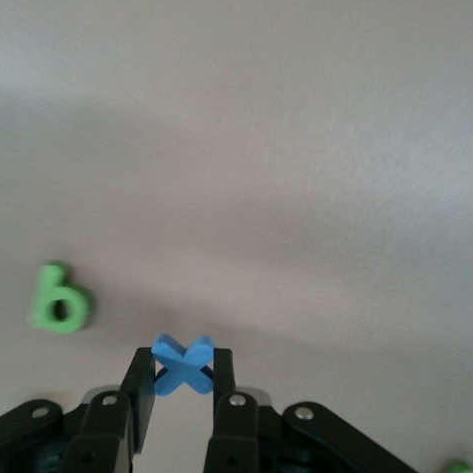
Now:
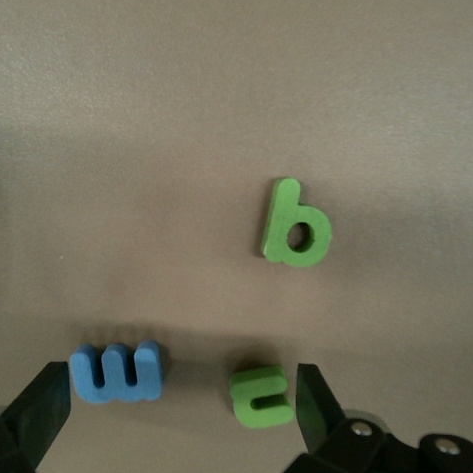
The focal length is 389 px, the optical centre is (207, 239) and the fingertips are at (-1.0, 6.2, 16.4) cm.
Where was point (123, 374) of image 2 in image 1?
out of view
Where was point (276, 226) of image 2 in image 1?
[37, 301]
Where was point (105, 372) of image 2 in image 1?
out of view
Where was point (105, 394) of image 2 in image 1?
out of view
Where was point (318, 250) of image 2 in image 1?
[73, 322]
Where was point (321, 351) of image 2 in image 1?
[84, 398]
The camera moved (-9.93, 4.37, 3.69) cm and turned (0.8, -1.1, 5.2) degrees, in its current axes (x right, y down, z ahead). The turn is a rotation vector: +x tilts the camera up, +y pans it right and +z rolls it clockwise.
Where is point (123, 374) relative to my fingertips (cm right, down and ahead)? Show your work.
Same point in image 1: out of view, so can't triangulate
Estimated depth ≈ 16.0 cm
Right of the camera = (x - centre x) × depth / focal length = (123 - 207) × 16.0 / 389 = -3.5 cm
Down from the camera = (y - centre y) × depth / focal length = (374 - 239) × 16.0 / 389 = 5.6 cm
Offset = (right, down, depth) - fingertips = (-3.5, 5.6, 16.0) - (-1.0, 6.2, 16.4) = (-2.5, -0.6, -0.4) cm
If I closed now, would that point be between the fingertips? maybe
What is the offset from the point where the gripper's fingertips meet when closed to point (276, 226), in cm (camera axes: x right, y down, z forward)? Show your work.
Same point in image 1: (37, 301)
Lens distortion: small
With the camera's turn undone = (37, 301) rotated by (-0.8, 1.1, -5.2) degrees = (52, 321)
Disparity in x = 52 - 276 = -224 px
Pixels from centre = 52 - 207 = -155 px
Depth = (focal length × move right - pixels from centre × move ahead) / disparity = (389 × (-9.93) - (-155) × 3.69) / (-224) = (-3862.77 - (-571.95)) / (-224) = -3290.82 / (-224) = 14.7 cm
Right of the camera = (x - centre x) × depth / focal length = (276 - 207) × 14.7 / 389 = 2.6 cm
Down from the camera = (y - centre y) × depth / focal length = (226 - 239) × 14.7 / 389 = -0.5 cm
Offset = (right, down, depth) - fingertips = (2.6, -0.5, 14.7) - (-1.0, 6.2, 16.4) = (3.6, -6.7, -1.7) cm
If I closed now, would that point be between the fingertips? no
